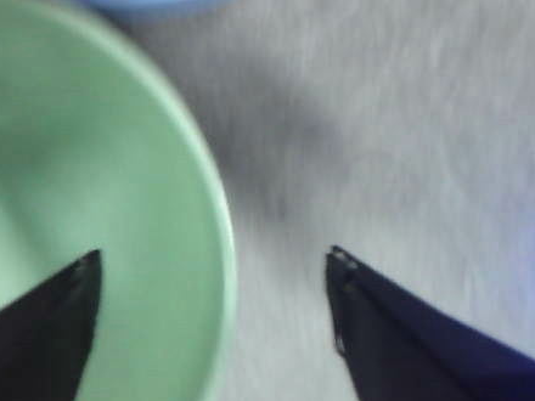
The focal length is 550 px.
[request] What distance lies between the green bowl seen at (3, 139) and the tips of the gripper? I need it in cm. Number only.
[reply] 10.8
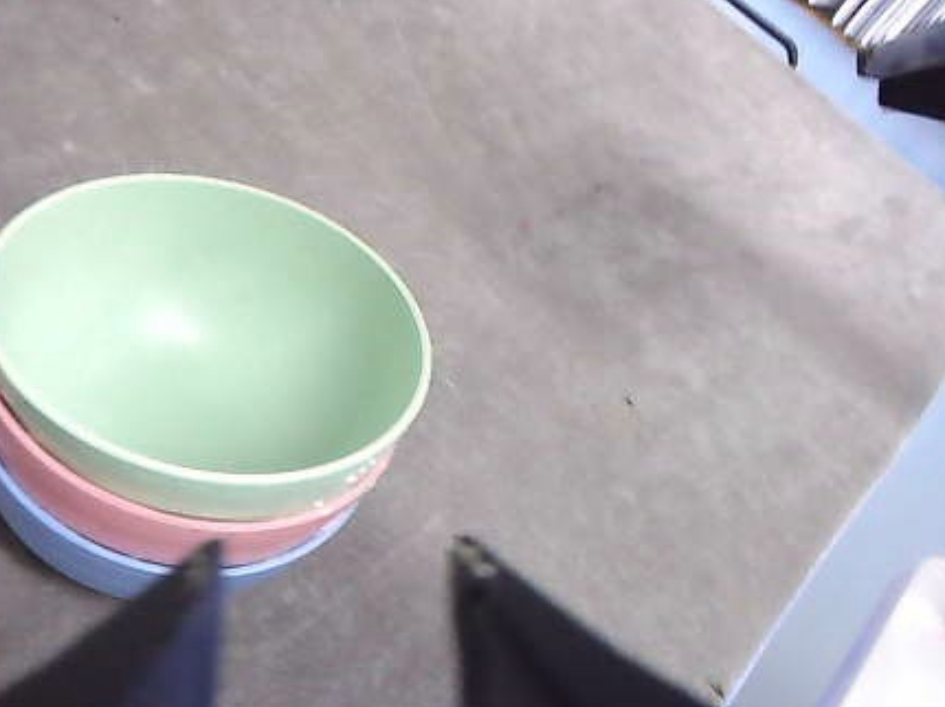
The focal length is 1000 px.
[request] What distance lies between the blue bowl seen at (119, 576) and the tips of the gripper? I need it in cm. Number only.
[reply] 21.5
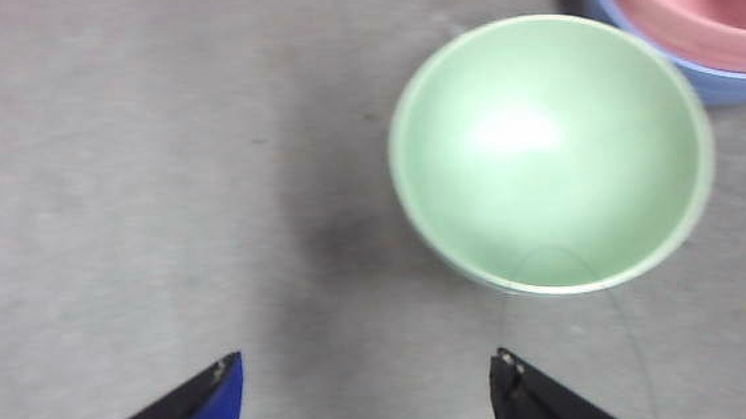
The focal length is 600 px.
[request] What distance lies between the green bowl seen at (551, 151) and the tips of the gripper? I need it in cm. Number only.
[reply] 27.7
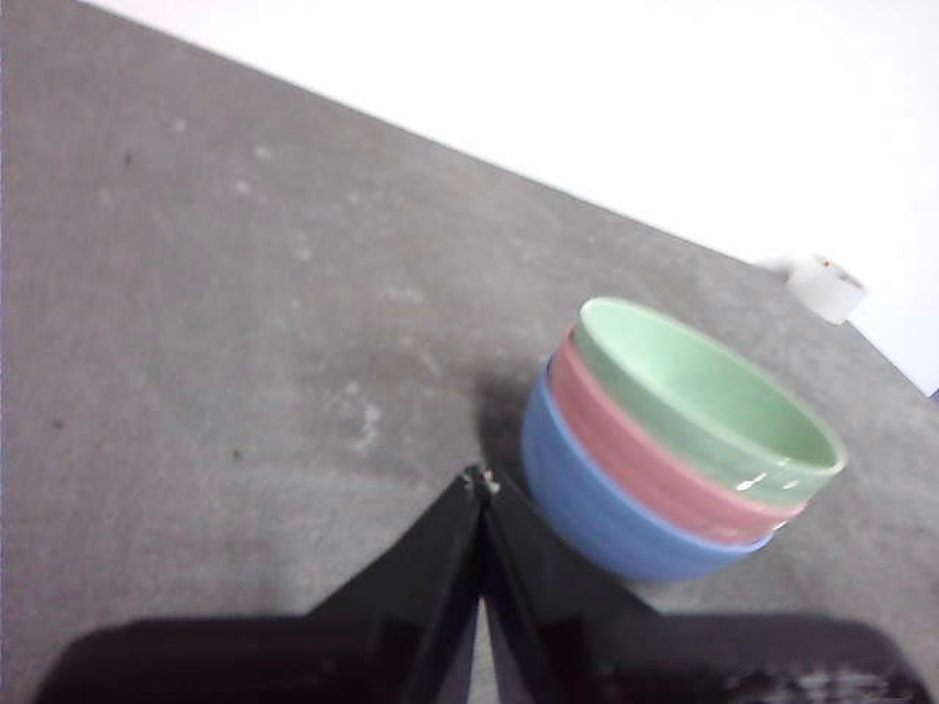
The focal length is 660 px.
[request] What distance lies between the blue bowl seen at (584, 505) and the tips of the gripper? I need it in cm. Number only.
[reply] 20.9
